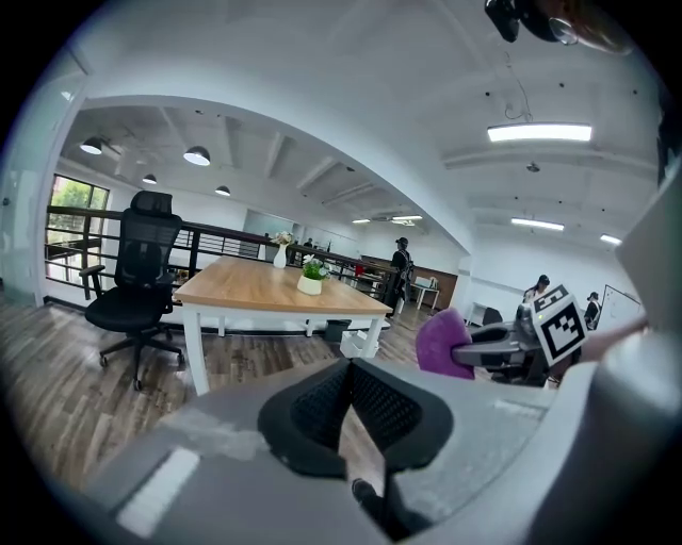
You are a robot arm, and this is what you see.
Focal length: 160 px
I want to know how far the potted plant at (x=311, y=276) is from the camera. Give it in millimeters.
Approx. 815 mm.
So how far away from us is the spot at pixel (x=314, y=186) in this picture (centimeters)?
Approx. 529.1 cm.
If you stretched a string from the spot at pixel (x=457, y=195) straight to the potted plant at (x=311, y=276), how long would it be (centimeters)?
Approx. 416.3 cm.
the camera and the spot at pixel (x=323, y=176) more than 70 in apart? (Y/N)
Y.
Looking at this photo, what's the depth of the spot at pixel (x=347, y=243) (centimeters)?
Approx. 667.8 cm.
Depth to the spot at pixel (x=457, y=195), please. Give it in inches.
Approx. 124.1 in.
